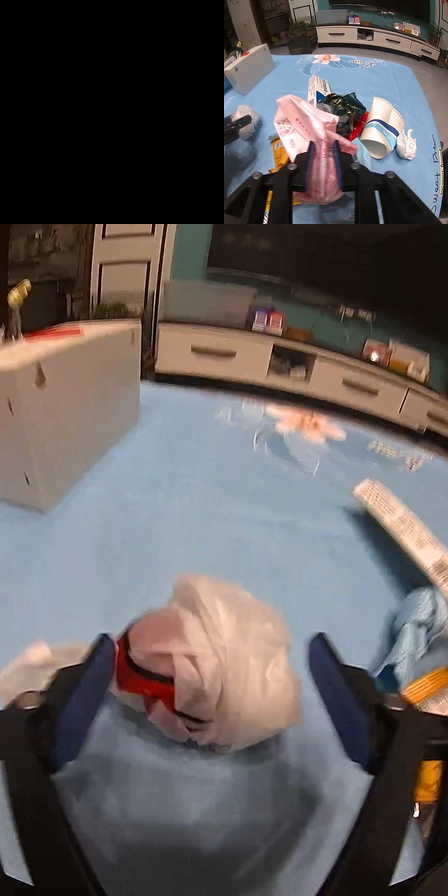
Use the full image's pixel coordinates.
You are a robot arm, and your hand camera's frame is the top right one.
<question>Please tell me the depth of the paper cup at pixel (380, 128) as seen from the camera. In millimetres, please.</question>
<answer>Looking through the camera, the paper cup at pixel (380, 128) is about 167 mm away.</answer>
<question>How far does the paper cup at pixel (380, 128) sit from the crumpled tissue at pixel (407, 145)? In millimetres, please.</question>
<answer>Between the crumpled tissue at pixel (407, 145) and the paper cup at pixel (380, 128), the distance is 57 mm.</answer>
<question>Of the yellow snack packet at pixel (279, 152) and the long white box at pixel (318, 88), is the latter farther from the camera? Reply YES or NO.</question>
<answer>YES</answer>
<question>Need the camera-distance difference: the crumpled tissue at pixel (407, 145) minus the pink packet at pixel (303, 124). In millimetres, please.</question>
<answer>Along the optical axis, the crumpled tissue at pixel (407, 145) lies beyond the pink packet at pixel (303, 124) by 36 mm.</answer>
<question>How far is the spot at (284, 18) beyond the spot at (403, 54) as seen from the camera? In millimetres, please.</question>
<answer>The distance from the camera to the spot at (284, 18) minus the distance to the spot at (403, 54) comes out to 948 mm.</answer>
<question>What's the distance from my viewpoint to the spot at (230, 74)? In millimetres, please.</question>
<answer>The distance from the camera to the spot at (230, 74) is 250 mm.</answer>
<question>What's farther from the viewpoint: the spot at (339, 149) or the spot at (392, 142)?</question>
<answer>Out of the spot at (339, 149) and the spot at (392, 142), the one further from the camera is the spot at (392, 142).</answer>
